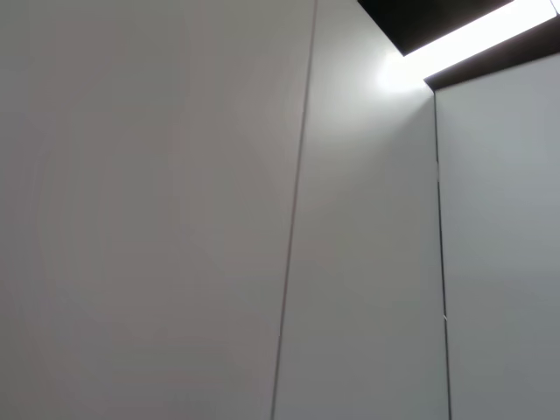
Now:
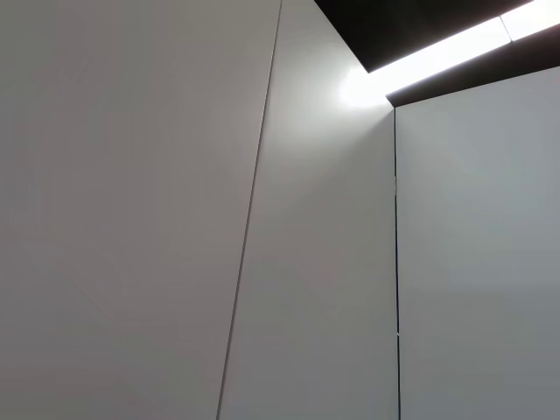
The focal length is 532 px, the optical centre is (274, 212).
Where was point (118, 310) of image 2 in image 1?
[178, 297]
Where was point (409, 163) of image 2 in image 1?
[450, 147]
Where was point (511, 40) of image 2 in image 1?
[557, 14]
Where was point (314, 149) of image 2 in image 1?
[353, 139]
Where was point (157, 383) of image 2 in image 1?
[216, 363]
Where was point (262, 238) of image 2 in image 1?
[305, 227]
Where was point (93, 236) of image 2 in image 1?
[153, 232]
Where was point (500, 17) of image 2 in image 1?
out of view
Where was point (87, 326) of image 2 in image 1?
[152, 313]
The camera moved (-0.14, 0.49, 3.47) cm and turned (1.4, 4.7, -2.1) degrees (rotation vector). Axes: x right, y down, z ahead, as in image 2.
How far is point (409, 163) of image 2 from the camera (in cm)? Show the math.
Match in image 1: (450, 147)
Lens distortion: small
Corrected for the turn = (450, 147) rotated by (-1.4, -4.7, 2.1) degrees = (404, 167)
Parallax in x = 404 - 409 = -5 px, too small to triangulate
Depth by eye ~ 108.0 cm
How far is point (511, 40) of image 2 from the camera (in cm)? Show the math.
Match in image 1: (557, 14)
Lens distortion: small
Corrected for the turn = (557, 14) rotated by (-1.4, -4.7, 2.1) degrees = (508, 45)
Parallax in y = 45 - 40 = 5 px, too small to triangulate
Depth by eye ~ 221.7 cm
